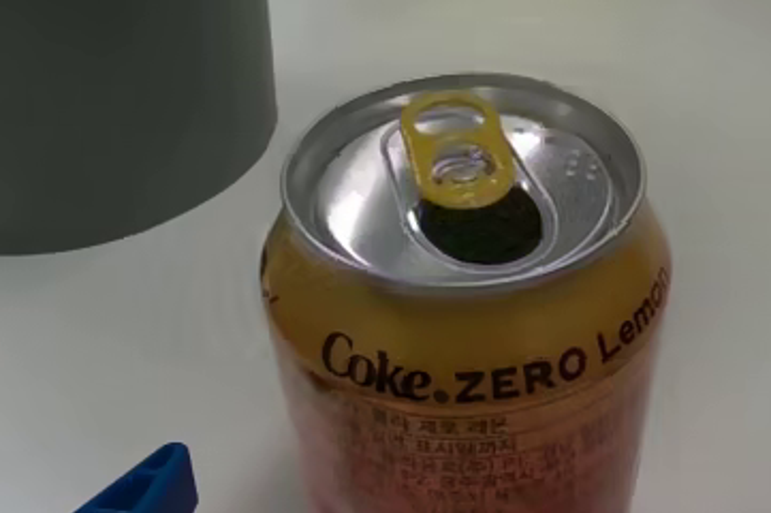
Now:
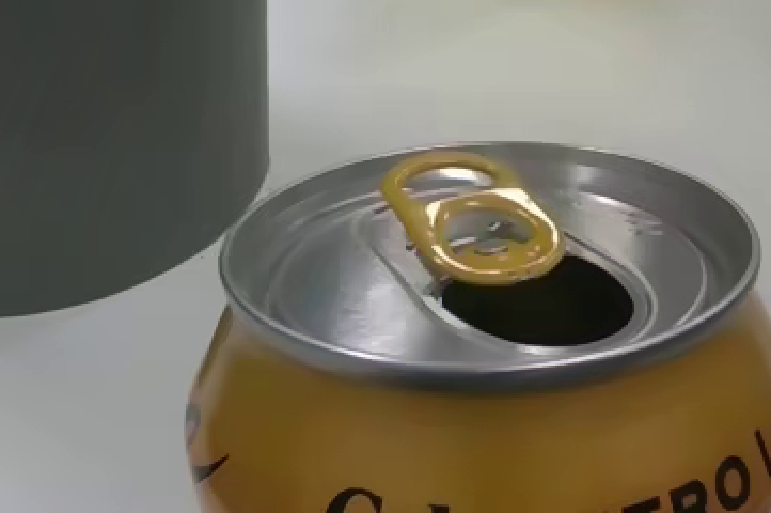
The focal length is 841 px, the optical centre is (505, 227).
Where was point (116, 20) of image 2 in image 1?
out of view
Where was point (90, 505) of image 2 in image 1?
[135, 387]
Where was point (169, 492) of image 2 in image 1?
[200, 375]
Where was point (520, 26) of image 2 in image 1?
out of view
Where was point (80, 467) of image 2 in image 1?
[125, 360]
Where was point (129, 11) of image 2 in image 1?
out of view
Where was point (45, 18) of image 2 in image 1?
out of view
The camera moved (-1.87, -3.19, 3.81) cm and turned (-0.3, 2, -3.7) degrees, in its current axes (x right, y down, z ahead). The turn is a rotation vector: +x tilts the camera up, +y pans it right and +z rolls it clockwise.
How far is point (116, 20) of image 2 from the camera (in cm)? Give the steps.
Same point in image 1: out of view, so can't triangulate
Estimated depth ≈ 22.9 cm
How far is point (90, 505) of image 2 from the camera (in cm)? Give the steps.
Same point in image 1: (135, 387)
Lens distortion: small
With the camera's turn undone = (135, 387) rotated by (0.3, -2, 3.7) degrees = (90, 360)
Shift in y = 360 − 505 = -145 px
Pixels from centre = 360 − 227 = 133 px
Depth = (focal length × move down − pixels from centre × move ahead) / shift = (841 × (-3.19) − 133 × 3.81) / (-145) = (-2682.79 − 506.73) / (-145) = -3189.52 / (-145) = 22.0 cm
